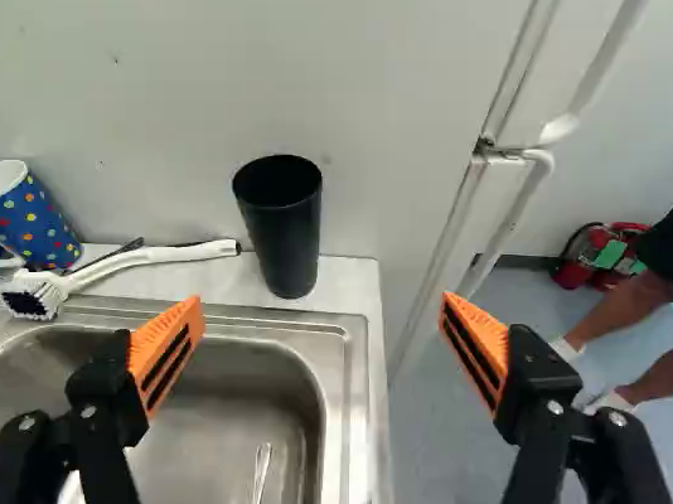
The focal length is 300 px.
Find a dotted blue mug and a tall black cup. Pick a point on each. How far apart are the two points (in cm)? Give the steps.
Dotted blue mug: at (35, 223), depth ≈ 37.5 cm
Tall black cup: at (281, 228), depth ≈ 29.1 cm
Gap across the image ≈ 32.0 cm
Depth gap = 37.5 - 29.1 = 8.4 cm
Distance = √(gap across the image² + depth gap²) = √(32.0² + 8.4²) = 33.1 cm
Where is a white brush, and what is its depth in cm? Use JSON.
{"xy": [143, 260], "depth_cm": 43.0}
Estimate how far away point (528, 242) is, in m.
1.422
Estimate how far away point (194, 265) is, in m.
0.439
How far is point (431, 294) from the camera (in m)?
0.487
